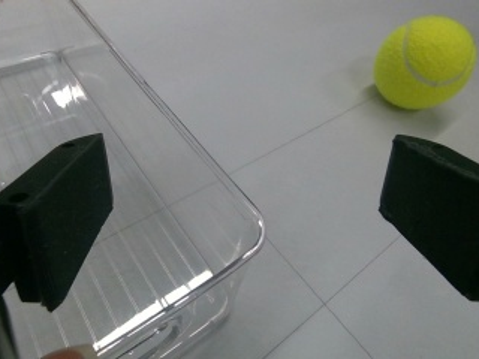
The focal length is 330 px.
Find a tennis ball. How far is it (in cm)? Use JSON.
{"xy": [427, 53], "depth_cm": 22.1}
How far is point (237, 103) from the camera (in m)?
0.250
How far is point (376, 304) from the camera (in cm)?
16.4
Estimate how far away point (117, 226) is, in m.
0.175
